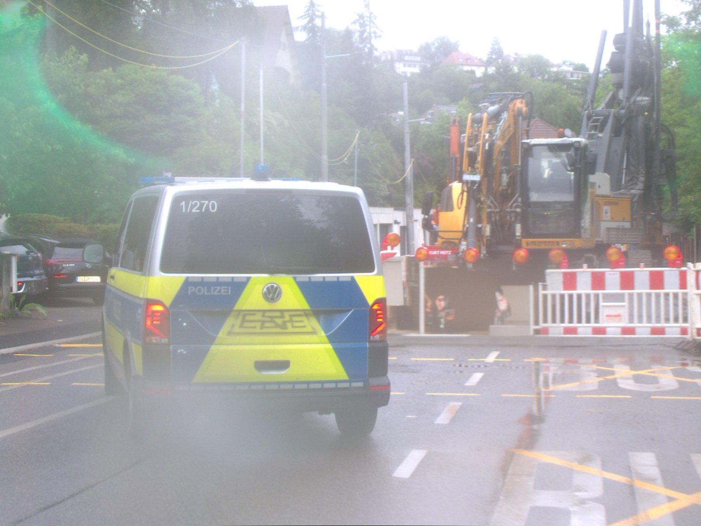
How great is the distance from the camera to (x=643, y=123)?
49522 mm

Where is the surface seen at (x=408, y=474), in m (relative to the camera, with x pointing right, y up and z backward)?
(0.38, -1.38, -9.90)

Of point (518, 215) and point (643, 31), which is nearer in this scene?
point (518, 215)

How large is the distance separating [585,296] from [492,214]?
324 centimetres

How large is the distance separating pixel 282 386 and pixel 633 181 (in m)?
40.5

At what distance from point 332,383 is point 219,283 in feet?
3.38

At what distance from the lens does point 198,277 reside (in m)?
10.0

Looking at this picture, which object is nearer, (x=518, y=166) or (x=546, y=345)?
(x=546, y=345)

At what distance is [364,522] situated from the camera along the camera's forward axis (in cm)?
821

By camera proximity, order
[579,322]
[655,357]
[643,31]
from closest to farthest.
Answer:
[655,357], [579,322], [643,31]

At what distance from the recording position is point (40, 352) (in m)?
19.7

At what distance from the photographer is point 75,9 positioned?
153 ft

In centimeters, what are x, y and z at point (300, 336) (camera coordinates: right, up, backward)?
(-34, -50, -1016)

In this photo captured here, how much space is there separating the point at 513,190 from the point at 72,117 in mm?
7712

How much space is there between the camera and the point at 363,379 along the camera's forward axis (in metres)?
10.3

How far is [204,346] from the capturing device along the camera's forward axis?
10.1 meters

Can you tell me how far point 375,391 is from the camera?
10.3 metres

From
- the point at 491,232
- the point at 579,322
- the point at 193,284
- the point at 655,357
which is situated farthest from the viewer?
the point at 579,322

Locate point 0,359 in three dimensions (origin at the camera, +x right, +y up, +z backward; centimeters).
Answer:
(-438, -120, -1879)

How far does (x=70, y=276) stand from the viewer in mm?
30019

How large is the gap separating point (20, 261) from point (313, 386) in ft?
55.4

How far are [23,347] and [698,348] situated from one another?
8937 mm

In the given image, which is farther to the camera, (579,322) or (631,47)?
(631,47)
